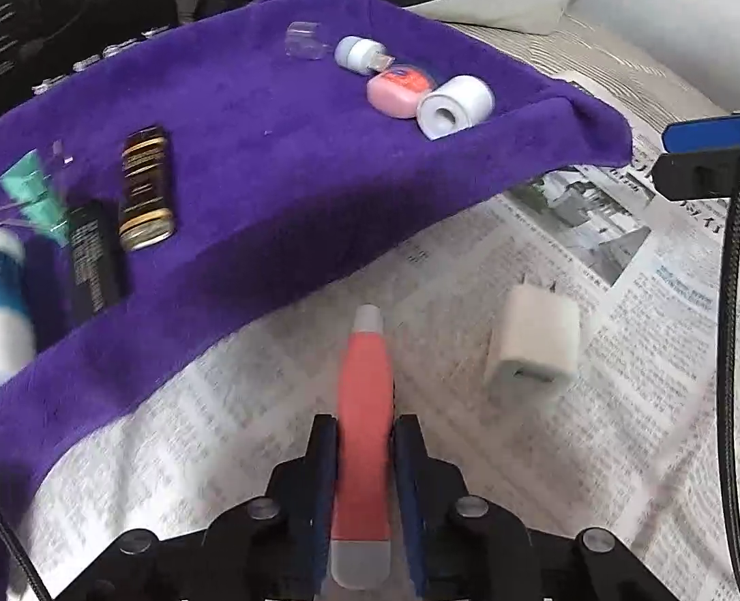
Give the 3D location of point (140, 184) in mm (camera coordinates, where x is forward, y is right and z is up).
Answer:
(162, -102, 53)

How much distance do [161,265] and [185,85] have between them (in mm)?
150

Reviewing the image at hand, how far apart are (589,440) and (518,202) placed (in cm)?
11.4

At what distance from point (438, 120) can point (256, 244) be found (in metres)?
0.123

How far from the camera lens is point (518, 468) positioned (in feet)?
0.400

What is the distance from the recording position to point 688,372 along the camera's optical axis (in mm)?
139

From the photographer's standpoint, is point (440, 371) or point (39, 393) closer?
point (39, 393)

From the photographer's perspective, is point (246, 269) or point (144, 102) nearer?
point (246, 269)

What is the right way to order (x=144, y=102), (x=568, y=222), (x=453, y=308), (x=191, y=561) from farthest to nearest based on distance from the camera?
(x=144, y=102) > (x=568, y=222) > (x=453, y=308) > (x=191, y=561)

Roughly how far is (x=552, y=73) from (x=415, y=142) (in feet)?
0.598

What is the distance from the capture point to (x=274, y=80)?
23.0cm

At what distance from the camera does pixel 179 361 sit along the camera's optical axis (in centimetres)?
12.8

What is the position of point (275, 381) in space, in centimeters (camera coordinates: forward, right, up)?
(13.5, -3.1, -2.7)

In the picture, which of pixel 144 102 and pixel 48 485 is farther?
pixel 144 102

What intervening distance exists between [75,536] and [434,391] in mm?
135

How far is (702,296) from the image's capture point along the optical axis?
0.162m

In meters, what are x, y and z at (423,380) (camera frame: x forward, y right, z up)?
(0.138, 0.018, -0.027)

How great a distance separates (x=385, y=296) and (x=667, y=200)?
19.2cm

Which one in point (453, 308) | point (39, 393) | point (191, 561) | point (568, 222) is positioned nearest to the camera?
point (191, 561)

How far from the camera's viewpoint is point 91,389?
105 millimetres

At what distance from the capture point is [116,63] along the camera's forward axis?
0.199 m

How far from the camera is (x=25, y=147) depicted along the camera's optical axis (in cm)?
18.0

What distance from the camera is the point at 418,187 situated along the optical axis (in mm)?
149
